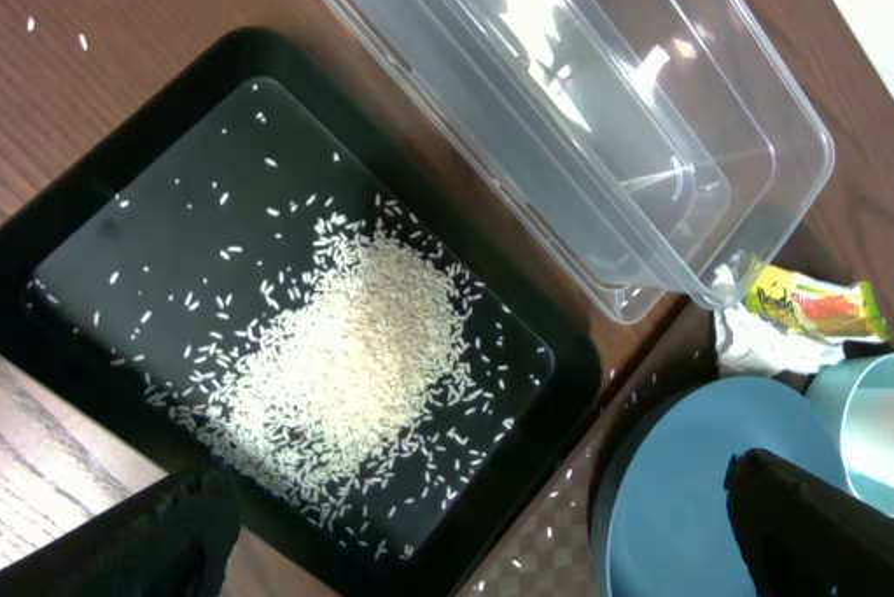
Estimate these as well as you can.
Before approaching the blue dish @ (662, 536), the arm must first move 13 cm right and 26 cm down.
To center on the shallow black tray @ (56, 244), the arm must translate left.
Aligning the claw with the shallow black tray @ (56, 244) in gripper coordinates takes 20 cm left and 3 cm down.
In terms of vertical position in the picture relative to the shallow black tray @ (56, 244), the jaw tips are further down.
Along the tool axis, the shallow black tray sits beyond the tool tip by 18 cm.
